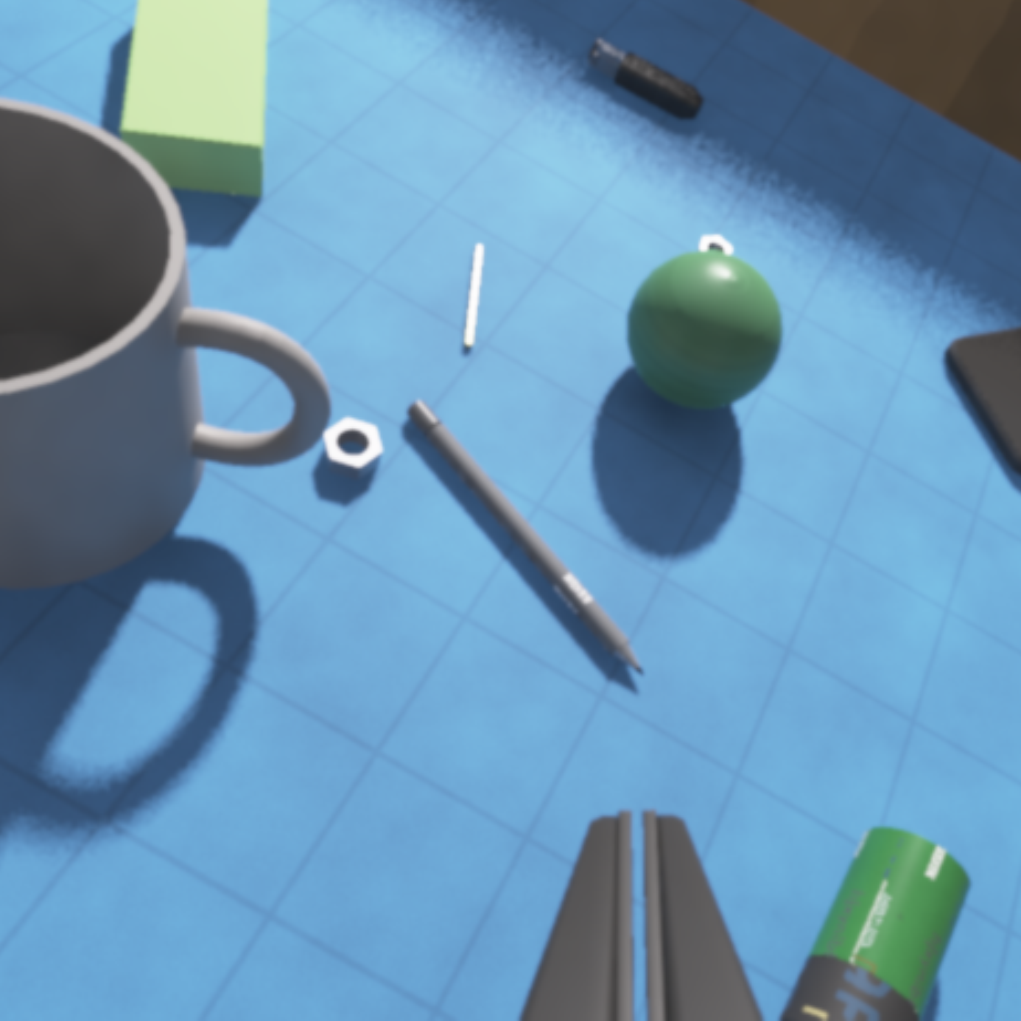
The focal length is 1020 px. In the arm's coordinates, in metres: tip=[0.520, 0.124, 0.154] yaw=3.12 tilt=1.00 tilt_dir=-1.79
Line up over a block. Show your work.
Block: at (200, 76)
Spot straight below the gripper: (413, 1019)
Error right in the image ≈ -0.106 m
Error up in the image ≈ 0.298 m
Image right, in the arm's axes = (cos(yaw), sin(yaw)) = (cos(3.12), sin(3.12)) = (-1.000, 0.022)
Image up, in the arm's axes = (-sin(yaw), cos(yaw)) = (-0.022, -1.000)
Move = error right * image right + error up * image up = -0.106 * (-1.000, 0.022) + 0.298 * (-0.022, -1.000) = (0.099, -0.300) m
New position = tip + move = (0.520, 0.124) + (0.099, -0.300) = (0.619, -0.176) m
Distance to move = sqrt(0.099^2 + (-0.300)^2) = 0.316 m
Lined up before moving (within 0.02 m)? 0.316 >= 0.02, so no
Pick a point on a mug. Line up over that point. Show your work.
Mug: at (51, 297)
Spot straight below the gripper: (413, 1019)
Error right in the image ≈ -0.128 m
Error up in the image ≈ 0.191 m
Image right, in the arm's axes = (cos(yaw), sin(yaw)) = (cos(3.12), sin(3.12)) = (-1.000, 0.022)
Image up, in the arm's axes = (-sin(yaw), cos(yaw)) = (-0.022, -1.000)
Move = error right * image right + error up * image up = -0.128 * (-1.000, 0.022) + 0.191 * (-0.022, -1.000) = (0.124, -0.194) m
New position = tip + move = (0.520, 0.124) + (0.124, -0.194) = (0.644, -0.070) m
Distance to move = sqrt(0.124^2 + (-0.194)^2) = 0.230 m
Lined up before moving (within 0.02 m)? 0.230 >= 0.02, so no
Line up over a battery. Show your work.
Battery: at (882, 933)
Spot straight below the gripper: (413, 1019)
Error right in the image ≈ 0.118 m
Error up in the image ≈ 0.018 m
Image right, in the arm's axes = (cos(yaw), sin(yaw)) = (cos(3.12), sin(3.12)) = (-1.000, 0.022)
Image up, in the arm's axes = (-sin(yaw), cos(yaw)) = (-0.022, -1.000)
Move = error right * image right + error up * image up = 0.118 * (-1.000, 0.022) + 0.018 * (-0.022, -1.000) = (-0.118, -0.015) m
New position = tip + move = (0.520, 0.124) + (-0.118, -0.015) = (0.402, 0.109) m
Distance to move = sqrt((-0.118)^2 + (-0.015)^2) = 0.119 m
Lined up before moving (within 0.02 m)? 0.119 >= 0.02, so no
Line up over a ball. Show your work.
Ball: at (703, 330)
Spot straight below the gripper: (413, 1019)
Error right in the image ≈ 0.071 m
Error up in the image ≈ 0.202 m
Image right, in the arm's axes = (cos(yaw), sin(yaw)) = (cos(3.12), sin(3.12)) = (-1.000, 0.022)
Image up, in the arm's axes = (-sin(yaw), cos(yaw)) = (-0.022, -1.000)
Move = error right * image right + error up * image up = 0.071 * (-1.000, 0.022) + 0.202 * (-0.022, -1.000) = (-0.075, -0.200) m
New position = tip + move = (0.520, 0.124) + (-0.075, -0.200) = (0.445, -0.076) m
Distance to move = sqrt((-0.075)^2 + (-0.200)^2) = 0.214 m
Lined up before moving (within 0.02 m)? 0.214 >= 0.02, so no
